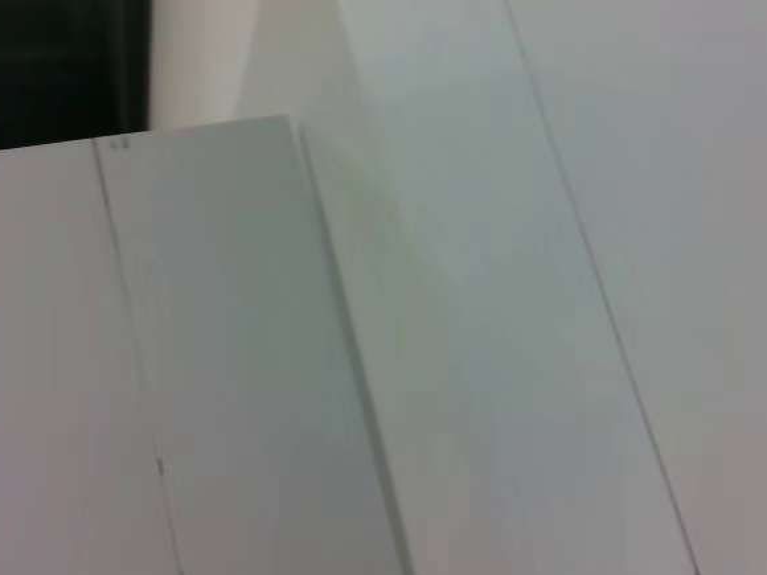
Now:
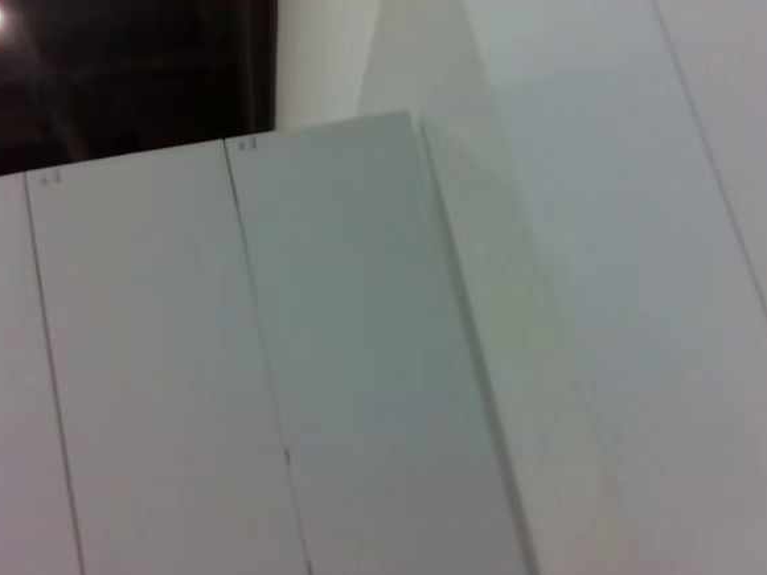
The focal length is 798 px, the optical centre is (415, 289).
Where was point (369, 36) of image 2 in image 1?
[248, 39]
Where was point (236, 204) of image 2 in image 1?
[106, 205]
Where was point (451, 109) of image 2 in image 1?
[329, 116]
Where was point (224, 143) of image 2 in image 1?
[93, 142]
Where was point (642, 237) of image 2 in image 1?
[504, 243]
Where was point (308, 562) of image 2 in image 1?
[181, 570]
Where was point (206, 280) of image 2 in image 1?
[74, 284]
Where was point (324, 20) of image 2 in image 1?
[202, 21]
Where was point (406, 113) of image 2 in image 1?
[285, 118]
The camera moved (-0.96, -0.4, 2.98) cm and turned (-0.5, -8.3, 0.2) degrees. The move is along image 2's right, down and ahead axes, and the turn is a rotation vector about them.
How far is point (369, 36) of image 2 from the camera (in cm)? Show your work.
In image 1: (248, 39)
Lens distortion: small
With the camera's turn undone = (248, 39) rotated by (0.5, 8.3, -0.2) degrees = (365, 37)
Parallax in x = 365 − 369 = -4 px, too small to triangulate
Estimated depth ≈ 188.1 cm
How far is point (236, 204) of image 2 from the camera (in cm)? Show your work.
In image 1: (106, 205)
Lens distortion: small
With the camera's turn undone = (106, 205) rotated by (0.5, 8.3, -0.2) degrees = (232, 203)
Parallax in x = 232 − 236 = -4 px, too small to triangulate
Estimated depth ≈ 157.1 cm
